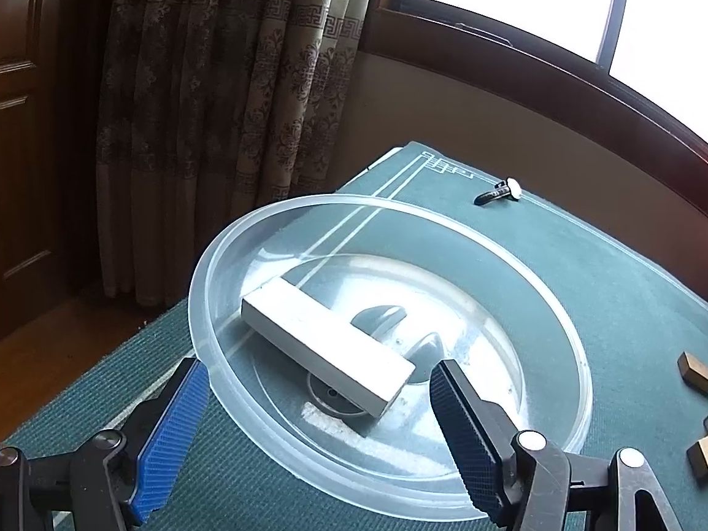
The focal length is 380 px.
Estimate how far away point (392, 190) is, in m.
0.389
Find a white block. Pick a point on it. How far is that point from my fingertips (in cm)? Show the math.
Where the fingertips would meet: at (314, 359), depth ≈ 13.1 cm
White block: at (345, 357), depth ≈ 16.8 cm
Ahead = object depth − fingertip depth = 16.8 − 13.1 = 3.7 cm
Right of the fingertips ≈ 1.4 cm
Down from the fingertips ≈ 0.9 cm
Straight-line distance = √(ahead² + right² + down²) = √(3.7² + 1.4² + 0.9²) = 4.1 cm
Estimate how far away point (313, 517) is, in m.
0.120
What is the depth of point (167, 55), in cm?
68.0
